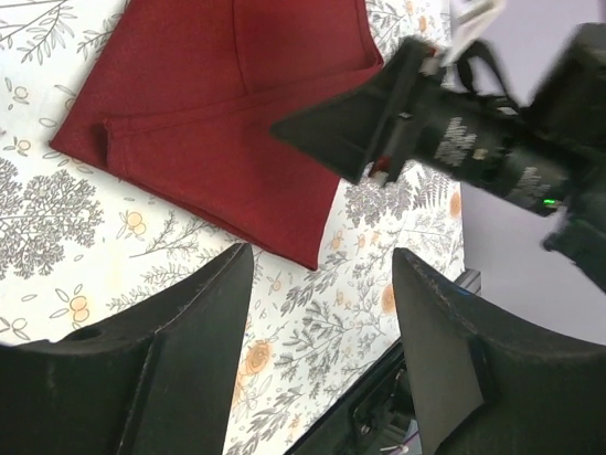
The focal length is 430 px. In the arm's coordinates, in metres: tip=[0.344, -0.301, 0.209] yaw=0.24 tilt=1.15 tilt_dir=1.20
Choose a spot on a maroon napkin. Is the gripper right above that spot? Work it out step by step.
Maroon napkin: pixel (241, 30)
Spot straight below the gripper: (84, 224)
Error right in the image ≈ 0.113 m
Error up in the image ≈ 0.147 m
Image right, in the arm's axes = (cos(yaw), sin(yaw)) = (cos(0.24), sin(0.24)) = (0.971, 0.238)
Image up, in the arm's axes = (-sin(yaw), cos(yaw)) = (-0.238, 0.971)
Move = error right × image right + error up × image up = 0.113 × (0.971, 0.238) + 0.147 × (-0.238, 0.971) = (0.075, 0.170) m
Goal = tip + move = (0.344, -0.301) + (0.075, 0.170) = (0.419, -0.131) m
Distance to move = √(0.075² + 0.170²) = 0.186 m
Lined up (within 0.02 m)? 0.186 ≥ 0.02, so no
